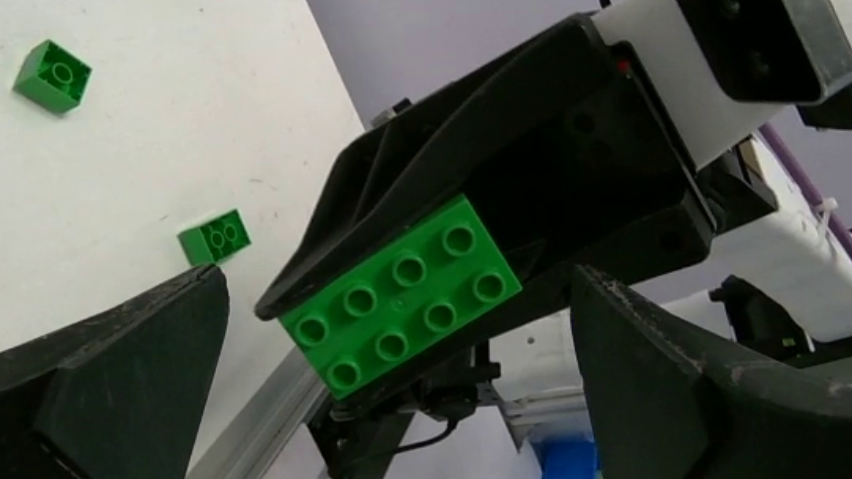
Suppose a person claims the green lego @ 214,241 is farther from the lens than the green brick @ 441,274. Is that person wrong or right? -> Right.
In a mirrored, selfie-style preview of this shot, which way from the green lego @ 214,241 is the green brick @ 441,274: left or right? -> Left.
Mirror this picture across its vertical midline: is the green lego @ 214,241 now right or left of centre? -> Right.
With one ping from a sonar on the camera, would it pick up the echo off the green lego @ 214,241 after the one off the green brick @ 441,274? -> Yes.
